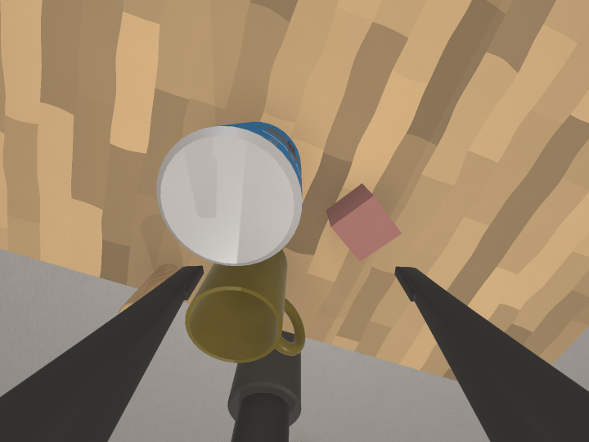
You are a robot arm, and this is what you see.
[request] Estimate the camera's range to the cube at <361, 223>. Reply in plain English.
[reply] Roughly 8.2 in from the viewpoint.
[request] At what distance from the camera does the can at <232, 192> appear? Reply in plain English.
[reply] I'd estimate 5.1 in.
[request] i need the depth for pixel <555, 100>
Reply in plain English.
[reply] Around 8.3 in.
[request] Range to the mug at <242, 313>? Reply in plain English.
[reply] The depth is 9.8 in.
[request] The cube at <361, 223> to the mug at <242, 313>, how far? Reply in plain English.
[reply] approx 5.5 in
